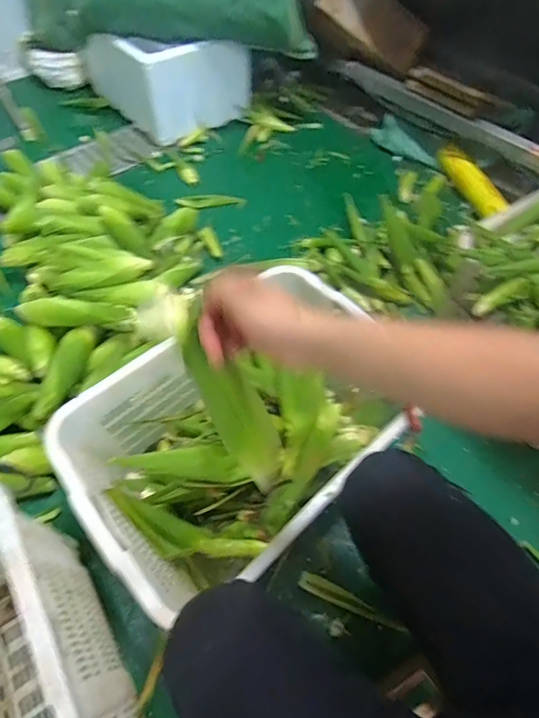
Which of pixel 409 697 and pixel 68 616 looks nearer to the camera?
pixel 68 616

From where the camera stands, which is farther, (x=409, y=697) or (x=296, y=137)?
(x=296, y=137)

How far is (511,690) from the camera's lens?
0.45 m

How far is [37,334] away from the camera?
1027 millimetres

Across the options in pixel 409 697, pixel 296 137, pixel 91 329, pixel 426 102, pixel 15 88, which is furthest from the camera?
pixel 15 88

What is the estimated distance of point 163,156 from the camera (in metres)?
1.61

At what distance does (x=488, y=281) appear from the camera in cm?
77.6

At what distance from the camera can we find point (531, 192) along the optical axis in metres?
1.43

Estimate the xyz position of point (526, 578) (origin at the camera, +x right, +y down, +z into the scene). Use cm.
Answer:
(30.6, 26.3, 48.0)

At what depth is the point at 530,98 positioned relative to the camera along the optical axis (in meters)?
1.57

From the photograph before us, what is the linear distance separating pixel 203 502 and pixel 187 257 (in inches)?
31.78

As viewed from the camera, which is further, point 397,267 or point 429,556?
point 397,267

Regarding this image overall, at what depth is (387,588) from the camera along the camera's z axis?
53.0 centimetres

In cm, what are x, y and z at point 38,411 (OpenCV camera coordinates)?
(-51.4, 11.7, 89.7)

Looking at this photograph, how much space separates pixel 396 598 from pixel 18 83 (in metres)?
2.50

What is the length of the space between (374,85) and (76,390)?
1.60 m

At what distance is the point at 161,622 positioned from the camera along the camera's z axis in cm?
53.8

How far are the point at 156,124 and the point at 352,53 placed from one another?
2.710 ft

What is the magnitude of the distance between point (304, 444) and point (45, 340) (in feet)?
2.37

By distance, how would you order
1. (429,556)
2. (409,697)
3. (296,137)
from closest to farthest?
(429,556) < (409,697) < (296,137)

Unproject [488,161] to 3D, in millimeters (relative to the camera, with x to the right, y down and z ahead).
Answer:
(780, -703, 1433)

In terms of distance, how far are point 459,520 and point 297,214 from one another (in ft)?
4.26

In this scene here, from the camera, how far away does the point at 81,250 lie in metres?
1.11
